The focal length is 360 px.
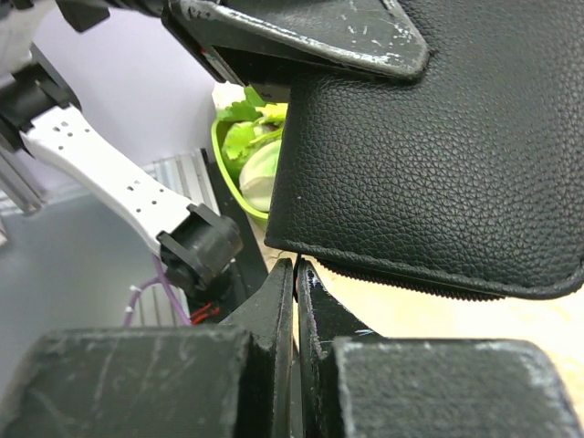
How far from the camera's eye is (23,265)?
1.757ft

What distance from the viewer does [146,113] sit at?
59.3 centimetres

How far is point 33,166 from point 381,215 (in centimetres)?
65.6

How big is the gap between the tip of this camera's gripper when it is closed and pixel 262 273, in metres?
0.387

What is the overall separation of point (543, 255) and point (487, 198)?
0.022m

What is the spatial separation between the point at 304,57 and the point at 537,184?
8.6cm

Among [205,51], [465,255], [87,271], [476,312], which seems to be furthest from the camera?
[87,271]

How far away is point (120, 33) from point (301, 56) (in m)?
0.485

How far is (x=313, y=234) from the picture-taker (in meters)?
0.123

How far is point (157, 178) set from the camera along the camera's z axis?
2.110 ft

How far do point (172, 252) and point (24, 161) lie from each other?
378 millimetres

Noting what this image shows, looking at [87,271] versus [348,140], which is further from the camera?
[87,271]

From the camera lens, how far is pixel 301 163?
12.6 cm

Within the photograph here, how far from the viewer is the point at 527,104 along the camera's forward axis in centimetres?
10.7

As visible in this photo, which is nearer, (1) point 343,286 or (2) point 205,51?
(2) point 205,51

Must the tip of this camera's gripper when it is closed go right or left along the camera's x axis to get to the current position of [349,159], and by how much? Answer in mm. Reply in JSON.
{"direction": "right", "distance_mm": 18}

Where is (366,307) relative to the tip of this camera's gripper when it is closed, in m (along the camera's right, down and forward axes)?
(0.093, 0.095, 0.342)

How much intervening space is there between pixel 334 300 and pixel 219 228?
32.4cm

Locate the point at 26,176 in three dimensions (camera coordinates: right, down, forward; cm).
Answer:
(-44.4, -7.8, 57.5)

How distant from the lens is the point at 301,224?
12.5 cm

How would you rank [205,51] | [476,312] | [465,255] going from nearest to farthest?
[465,255], [205,51], [476,312]

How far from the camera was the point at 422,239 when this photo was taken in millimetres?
111

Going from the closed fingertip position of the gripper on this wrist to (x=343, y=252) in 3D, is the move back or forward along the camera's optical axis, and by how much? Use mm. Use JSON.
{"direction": "back", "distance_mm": 29}

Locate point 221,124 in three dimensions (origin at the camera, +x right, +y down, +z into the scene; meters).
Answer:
(-0.132, -0.170, 0.608)

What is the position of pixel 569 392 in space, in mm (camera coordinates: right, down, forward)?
(320, 199, 420)

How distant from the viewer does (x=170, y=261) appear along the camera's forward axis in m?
0.392

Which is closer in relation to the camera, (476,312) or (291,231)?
(291,231)
